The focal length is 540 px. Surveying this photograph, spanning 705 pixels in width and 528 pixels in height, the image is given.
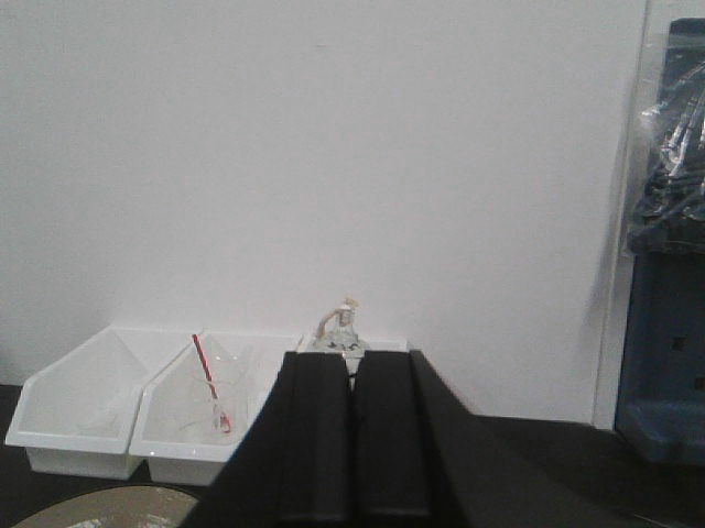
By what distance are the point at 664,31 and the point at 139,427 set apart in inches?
31.36

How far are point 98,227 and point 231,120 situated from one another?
26.9 cm

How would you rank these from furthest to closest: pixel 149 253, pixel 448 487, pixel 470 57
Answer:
pixel 149 253 > pixel 470 57 > pixel 448 487

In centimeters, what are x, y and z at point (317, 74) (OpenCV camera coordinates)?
(-5.2, -24.2, 73.9)

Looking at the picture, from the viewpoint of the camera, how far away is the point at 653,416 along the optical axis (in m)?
0.722

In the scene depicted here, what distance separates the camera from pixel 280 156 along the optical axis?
2.531 ft

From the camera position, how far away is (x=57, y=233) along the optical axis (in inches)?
33.10

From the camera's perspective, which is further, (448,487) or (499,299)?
(499,299)

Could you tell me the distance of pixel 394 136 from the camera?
0.746 m

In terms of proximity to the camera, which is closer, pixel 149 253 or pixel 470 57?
pixel 470 57

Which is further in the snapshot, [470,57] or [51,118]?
[51,118]

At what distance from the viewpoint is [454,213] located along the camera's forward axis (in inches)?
29.91

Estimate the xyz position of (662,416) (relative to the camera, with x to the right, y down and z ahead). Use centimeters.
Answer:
(40.1, 21.5, 72.2)

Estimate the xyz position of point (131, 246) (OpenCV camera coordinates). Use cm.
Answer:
(-34.2, -0.8, 83.1)

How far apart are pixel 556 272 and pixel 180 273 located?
1.812 ft

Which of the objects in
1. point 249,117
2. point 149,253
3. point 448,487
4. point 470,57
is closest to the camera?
point 448,487

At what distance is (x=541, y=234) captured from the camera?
2.464ft

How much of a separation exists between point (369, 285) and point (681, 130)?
43.7 cm

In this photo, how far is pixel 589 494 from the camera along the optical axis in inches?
25.43

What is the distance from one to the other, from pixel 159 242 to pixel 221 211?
0.112 m

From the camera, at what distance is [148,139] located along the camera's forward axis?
0.788 metres

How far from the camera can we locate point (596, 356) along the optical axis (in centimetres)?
77.9

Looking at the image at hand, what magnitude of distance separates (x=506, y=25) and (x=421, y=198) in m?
0.245
